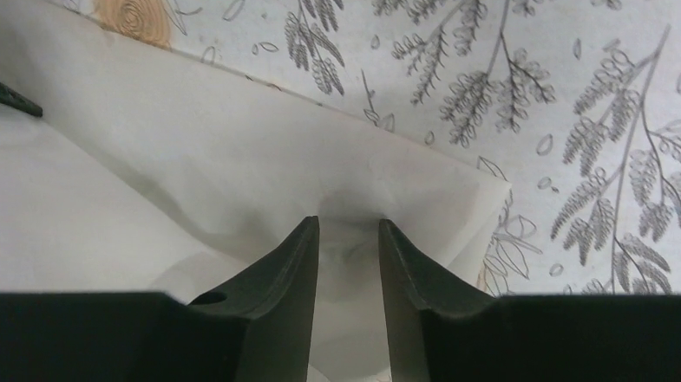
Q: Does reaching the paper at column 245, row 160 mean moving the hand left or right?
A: left
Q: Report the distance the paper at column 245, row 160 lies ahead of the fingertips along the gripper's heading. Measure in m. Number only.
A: 0.032
